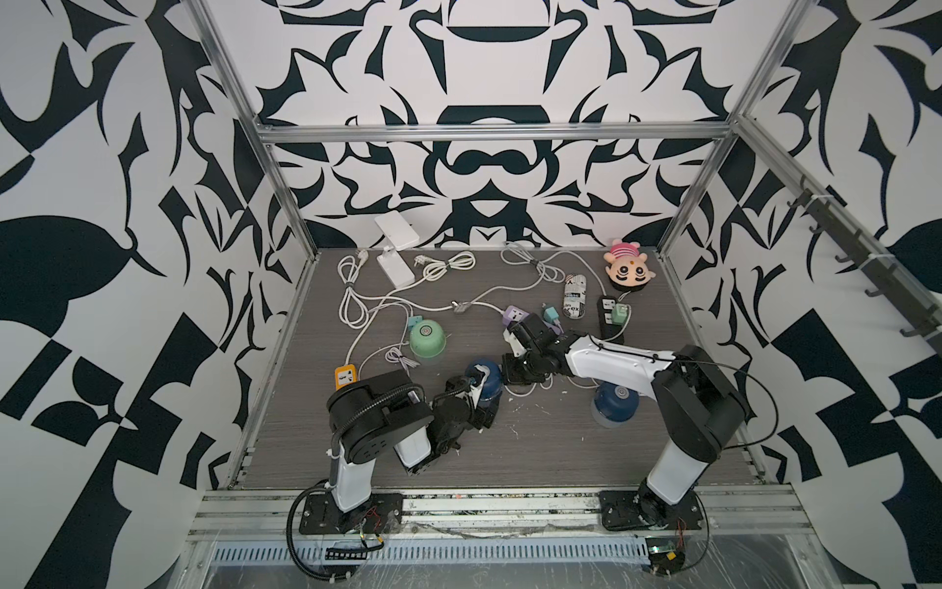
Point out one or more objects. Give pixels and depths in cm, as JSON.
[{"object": "white folding desk lamp", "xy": [399, 236], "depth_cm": 91.0}, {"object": "cream thick power cord", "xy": [460, 307], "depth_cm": 104.9}, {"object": "pink cartoon face toy", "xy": [627, 269], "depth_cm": 106.5}]
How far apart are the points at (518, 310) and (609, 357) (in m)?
0.46
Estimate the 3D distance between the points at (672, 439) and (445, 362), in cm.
56.7
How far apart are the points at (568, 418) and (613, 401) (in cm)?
12.8
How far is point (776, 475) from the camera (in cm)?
83.1
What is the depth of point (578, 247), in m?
1.26
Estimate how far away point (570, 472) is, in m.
0.81
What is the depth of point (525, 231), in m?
1.21
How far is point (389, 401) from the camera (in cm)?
57.0
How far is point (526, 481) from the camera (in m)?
0.80
